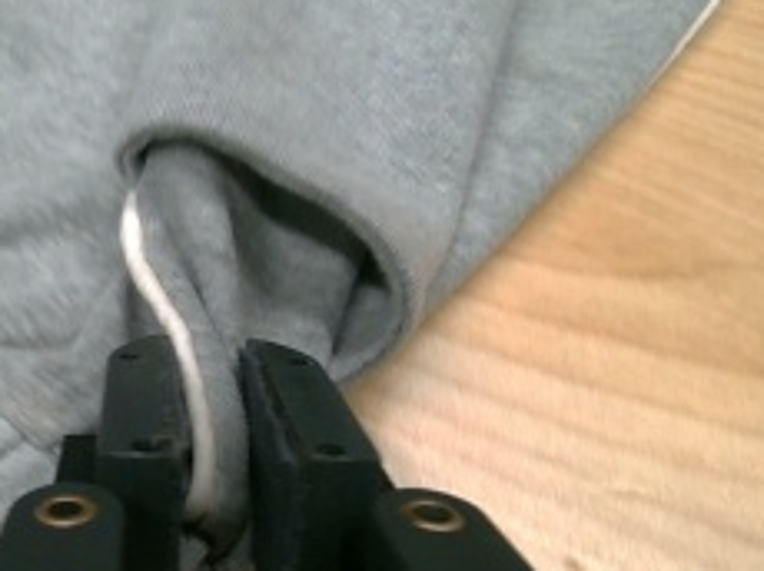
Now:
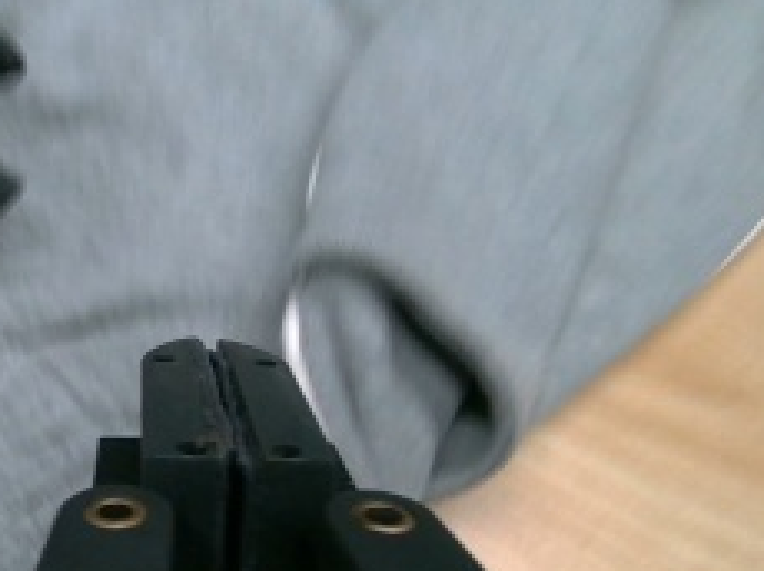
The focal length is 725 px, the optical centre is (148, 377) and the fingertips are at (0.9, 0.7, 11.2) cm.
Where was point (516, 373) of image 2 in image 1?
[414, 234]
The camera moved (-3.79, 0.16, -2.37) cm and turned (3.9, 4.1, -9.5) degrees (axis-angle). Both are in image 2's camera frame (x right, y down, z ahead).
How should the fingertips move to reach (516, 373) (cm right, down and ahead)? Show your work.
Match in image 1: (414, 234)
Lens distortion: small
Without the rotation = (414, 234) rotated by (-3.9, -4.1, 9.5) degrees = (370, 327)
Shift in x = 370 - 516 = -146 px
Pixels from centre = 370 - 148 = 222 px
Depth = (focal length * move right - pixels from centre * move ahead) / shift = (725 * (-3.79) - 222 * (-2.37)) / (-146) = (-2747.75 - (-526.14)) / (-146) = -2221.61 / (-146) = 15.2 cm
Right of the camera = (x - centre x) * depth / focal length = (516 - 148) * 15.2 / 725 = 7.7 cm
Down from the camera = (y - centre y) * depth / focal length = (373 - 377) * 15.2 / 725 = -0.1 cm
From the fingertips = (right, down, depth) - fingertips = (7.7, -0.1, 15.2) - (0.9, 0.7, 11.2) = (6.8, -0.8, 4.0) cm
Between the fingers? no
